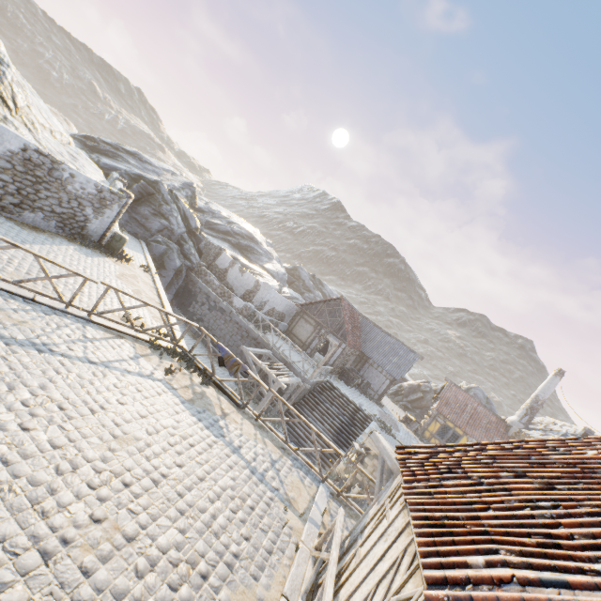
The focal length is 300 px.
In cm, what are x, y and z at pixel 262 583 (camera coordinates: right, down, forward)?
(-68, 506, 537)

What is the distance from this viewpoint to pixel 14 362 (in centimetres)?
607

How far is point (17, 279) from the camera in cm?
856

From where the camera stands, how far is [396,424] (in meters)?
25.4

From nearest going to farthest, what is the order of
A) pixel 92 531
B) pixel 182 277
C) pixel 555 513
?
pixel 555 513
pixel 92 531
pixel 182 277

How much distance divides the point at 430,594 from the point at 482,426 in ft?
93.3

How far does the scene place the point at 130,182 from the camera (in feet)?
80.9

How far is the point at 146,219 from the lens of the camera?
23.9 metres

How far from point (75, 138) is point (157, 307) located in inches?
1165

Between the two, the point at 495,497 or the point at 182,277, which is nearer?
the point at 495,497

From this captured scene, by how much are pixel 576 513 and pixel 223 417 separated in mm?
8040

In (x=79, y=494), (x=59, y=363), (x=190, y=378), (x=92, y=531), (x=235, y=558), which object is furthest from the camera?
(x=190, y=378)

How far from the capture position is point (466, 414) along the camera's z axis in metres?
26.5

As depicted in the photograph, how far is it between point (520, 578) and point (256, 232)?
41.9 meters

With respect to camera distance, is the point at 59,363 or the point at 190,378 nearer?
the point at 59,363

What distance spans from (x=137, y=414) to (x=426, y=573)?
640 cm

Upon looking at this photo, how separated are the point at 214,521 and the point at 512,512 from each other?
5.07 meters

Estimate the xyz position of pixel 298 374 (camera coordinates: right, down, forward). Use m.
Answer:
(-0.16, 4.88, 19.91)

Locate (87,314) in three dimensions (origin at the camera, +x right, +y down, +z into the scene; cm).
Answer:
(-649, 42, 916)

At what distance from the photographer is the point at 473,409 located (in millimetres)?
26875

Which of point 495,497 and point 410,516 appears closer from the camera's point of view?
point 410,516

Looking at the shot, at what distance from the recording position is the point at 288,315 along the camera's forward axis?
2755 cm

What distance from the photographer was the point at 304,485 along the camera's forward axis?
8898 millimetres
